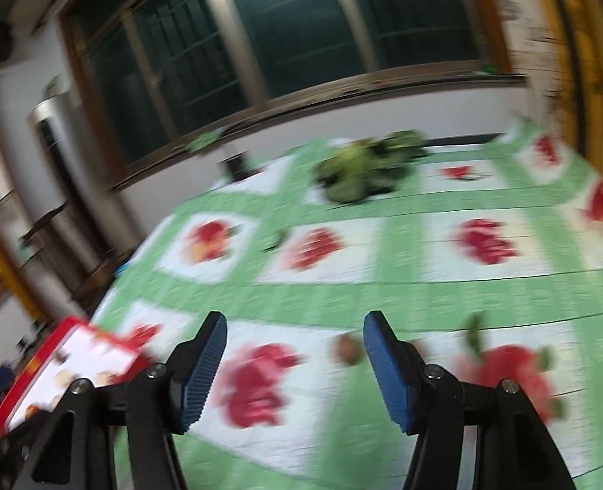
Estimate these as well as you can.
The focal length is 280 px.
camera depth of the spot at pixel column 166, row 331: 313 millimeters
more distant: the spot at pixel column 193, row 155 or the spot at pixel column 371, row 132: The spot at pixel column 193, row 155
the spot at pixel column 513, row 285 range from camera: 203 millimeters
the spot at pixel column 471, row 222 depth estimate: 301 millimeters
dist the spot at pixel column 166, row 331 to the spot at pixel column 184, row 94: 1725 millimeters
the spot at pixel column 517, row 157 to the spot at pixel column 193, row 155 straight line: 1569 millimeters
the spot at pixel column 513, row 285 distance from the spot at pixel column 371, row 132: 1154 millimeters
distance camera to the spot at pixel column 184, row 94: 1506 millimeters
